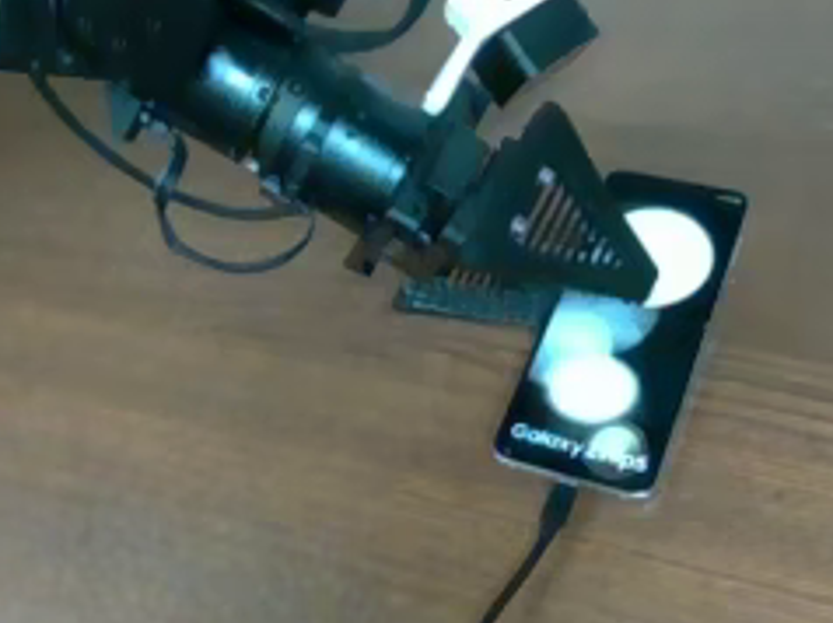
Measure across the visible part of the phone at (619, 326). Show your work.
True size ≈ 6.6 cm
Opposite edges: (558, 304), (696, 355)
Apparent size = sqrt((696 - 558)^2 + (355 - 304)^2) = 147 px
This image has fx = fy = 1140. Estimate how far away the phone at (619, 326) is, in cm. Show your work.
Distance from the camera = focal length * true size / apparent size = 1140 * 6.6 / 147 = 51.2 cm
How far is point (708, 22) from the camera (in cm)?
62.6
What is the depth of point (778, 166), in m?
0.550
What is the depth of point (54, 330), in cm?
62.7
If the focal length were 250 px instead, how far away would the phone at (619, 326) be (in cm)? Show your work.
Distance from the camera = focal length * true size / apparent size = 250 * 6.6 / 147 = 11.2 cm
